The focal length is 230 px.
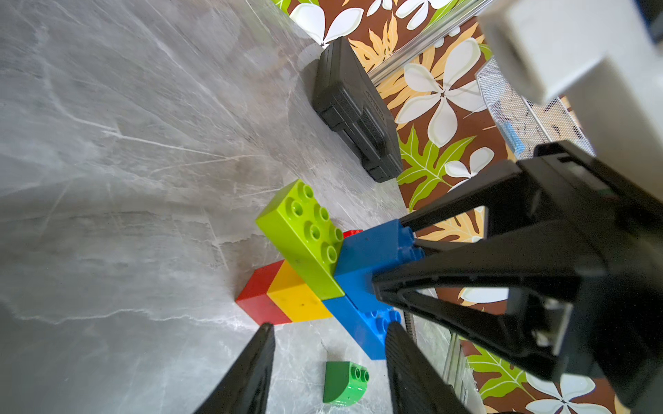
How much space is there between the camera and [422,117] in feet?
2.229

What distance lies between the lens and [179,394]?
5.38 inches

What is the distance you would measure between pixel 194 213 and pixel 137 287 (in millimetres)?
58

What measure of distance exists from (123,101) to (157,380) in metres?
0.172

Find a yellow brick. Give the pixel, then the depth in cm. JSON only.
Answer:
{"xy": [298, 296], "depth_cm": 15.2}

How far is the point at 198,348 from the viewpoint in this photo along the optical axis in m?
0.152

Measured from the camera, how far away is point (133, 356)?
0.127 m

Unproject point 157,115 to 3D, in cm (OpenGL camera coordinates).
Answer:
(-13.3, 6.5, -18.0)

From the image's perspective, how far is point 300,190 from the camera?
131mm

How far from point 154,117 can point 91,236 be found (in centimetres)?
9.3

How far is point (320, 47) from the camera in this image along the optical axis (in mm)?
523

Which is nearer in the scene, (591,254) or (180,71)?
(591,254)

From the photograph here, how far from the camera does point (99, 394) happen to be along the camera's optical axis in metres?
0.113

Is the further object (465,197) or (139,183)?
(139,183)

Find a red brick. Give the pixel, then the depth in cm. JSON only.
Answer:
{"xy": [256, 292], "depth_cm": 17.3}

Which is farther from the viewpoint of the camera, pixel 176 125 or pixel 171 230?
pixel 176 125

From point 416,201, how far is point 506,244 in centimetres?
63.6

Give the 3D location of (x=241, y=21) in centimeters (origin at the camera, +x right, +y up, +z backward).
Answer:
(-11.8, 23.1, -31.2)

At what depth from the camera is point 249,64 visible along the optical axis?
29.5 cm
